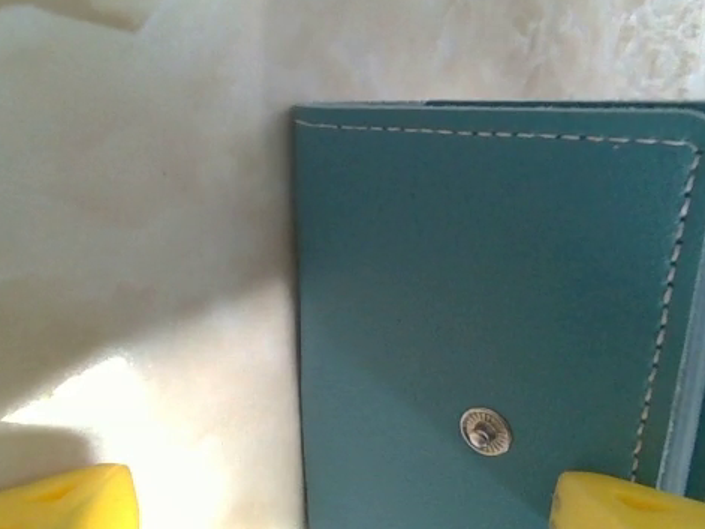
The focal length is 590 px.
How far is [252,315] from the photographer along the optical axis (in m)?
0.115

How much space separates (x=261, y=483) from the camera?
12.6 centimetres

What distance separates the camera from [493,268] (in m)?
0.092

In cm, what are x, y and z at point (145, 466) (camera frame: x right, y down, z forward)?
(-3.6, 3.5, 10.1)

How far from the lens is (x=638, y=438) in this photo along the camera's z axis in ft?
0.275

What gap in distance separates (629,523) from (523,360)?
0.028m

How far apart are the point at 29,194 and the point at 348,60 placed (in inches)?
2.79

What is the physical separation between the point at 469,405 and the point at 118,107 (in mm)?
73

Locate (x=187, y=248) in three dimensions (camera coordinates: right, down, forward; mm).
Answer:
(-28, -3, 100)

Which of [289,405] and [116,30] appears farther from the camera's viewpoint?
[289,405]

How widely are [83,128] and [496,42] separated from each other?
13.0 cm

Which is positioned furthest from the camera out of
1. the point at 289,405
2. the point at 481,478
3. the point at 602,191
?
the point at 289,405

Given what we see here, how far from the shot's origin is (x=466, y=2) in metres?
0.157

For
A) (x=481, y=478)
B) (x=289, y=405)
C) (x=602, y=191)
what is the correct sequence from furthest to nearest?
(x=289, y=405)
(x=481, y=478)
(x=602, y=191)

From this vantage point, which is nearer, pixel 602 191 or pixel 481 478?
pixel 602 191

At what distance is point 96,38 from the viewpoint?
8.1 cm

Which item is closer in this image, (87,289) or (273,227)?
(87,289)

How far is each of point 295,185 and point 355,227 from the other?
0.058 feet

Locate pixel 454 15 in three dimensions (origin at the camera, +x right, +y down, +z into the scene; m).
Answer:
(0.026, -0.064, 0.153)

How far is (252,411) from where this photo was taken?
0.392 ft

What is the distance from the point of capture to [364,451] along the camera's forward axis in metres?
0.121

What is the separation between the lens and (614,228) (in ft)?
0.260

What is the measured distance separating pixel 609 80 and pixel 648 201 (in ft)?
0.718
